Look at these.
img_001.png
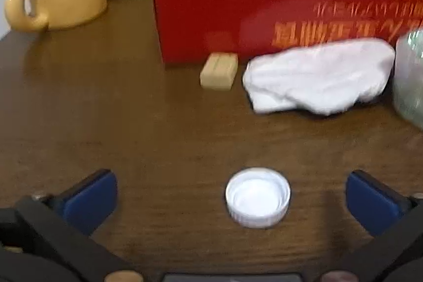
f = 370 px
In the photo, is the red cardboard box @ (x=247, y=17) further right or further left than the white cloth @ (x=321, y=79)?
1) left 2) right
1)

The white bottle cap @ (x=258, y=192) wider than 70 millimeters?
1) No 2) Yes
1)

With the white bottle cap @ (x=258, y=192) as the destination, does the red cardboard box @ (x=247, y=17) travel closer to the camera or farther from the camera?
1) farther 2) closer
2)

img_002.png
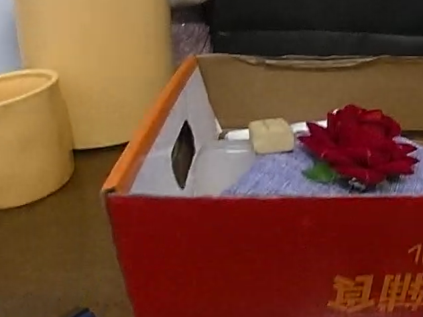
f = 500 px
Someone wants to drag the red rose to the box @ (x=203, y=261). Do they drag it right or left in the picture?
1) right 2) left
2)

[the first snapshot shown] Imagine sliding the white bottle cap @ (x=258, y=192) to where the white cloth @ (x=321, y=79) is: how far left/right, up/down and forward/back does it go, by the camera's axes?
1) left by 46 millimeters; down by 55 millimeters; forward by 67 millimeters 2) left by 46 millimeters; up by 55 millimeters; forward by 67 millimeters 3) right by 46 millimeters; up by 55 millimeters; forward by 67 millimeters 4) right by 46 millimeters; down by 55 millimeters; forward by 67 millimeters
3)

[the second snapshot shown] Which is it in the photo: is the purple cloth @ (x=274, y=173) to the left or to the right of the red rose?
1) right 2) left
2)

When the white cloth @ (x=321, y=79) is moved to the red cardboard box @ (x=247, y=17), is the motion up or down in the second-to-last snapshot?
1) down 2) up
2)

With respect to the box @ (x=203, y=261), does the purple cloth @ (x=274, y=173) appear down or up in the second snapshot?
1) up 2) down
1)

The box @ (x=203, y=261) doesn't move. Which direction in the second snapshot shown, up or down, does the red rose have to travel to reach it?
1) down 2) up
1)

